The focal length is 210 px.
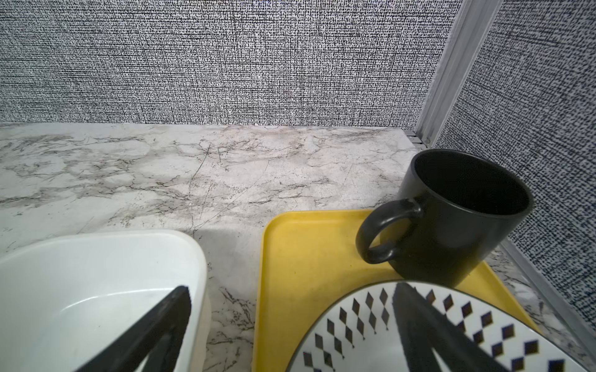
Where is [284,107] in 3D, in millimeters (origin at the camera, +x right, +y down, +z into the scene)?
(-12, -147, 448)

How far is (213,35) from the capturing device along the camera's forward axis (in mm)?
385

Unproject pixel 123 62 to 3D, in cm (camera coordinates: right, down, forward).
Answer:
(-33.2, -22.0, 41.4)

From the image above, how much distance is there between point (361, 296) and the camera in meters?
0.157

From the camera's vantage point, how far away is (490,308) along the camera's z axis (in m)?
0.141

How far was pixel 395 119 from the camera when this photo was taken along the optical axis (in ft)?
1.480

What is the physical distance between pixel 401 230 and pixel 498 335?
0.271 feet

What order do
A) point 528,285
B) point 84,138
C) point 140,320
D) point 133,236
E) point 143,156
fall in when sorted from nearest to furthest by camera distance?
point 140,320 → point 133,236 → point 528,285 → point 143,156 → point 84,138

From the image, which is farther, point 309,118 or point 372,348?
point 309,118

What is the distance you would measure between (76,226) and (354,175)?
0.375 metres

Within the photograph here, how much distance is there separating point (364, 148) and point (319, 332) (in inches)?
13.11

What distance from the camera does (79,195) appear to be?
294 mm

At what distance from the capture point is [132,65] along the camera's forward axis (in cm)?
41.7

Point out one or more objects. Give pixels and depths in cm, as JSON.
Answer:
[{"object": "storage box", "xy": [96, 267], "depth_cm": 18.6}]

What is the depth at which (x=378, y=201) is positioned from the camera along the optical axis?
0.288 m

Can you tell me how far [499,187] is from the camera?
0.182 meters

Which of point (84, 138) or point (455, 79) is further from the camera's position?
point (84, 138)

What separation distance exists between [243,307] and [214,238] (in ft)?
0.276
